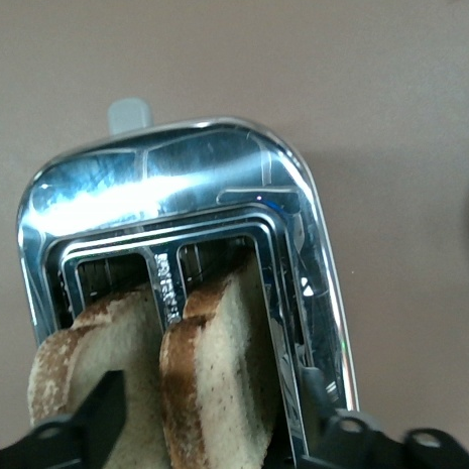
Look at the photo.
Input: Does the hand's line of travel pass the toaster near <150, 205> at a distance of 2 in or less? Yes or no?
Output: No
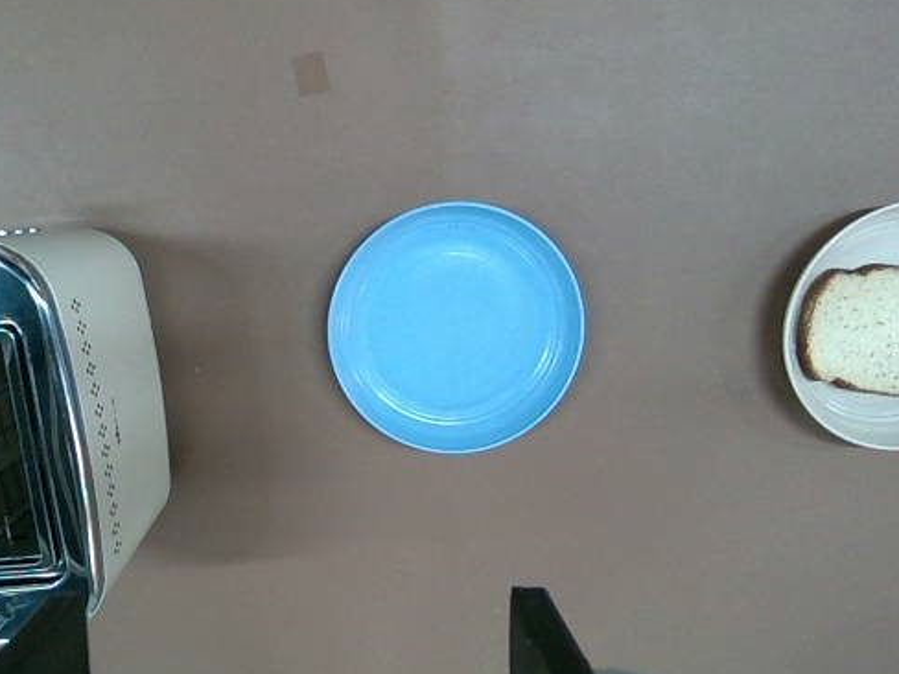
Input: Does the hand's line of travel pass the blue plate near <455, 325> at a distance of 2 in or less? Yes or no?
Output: No
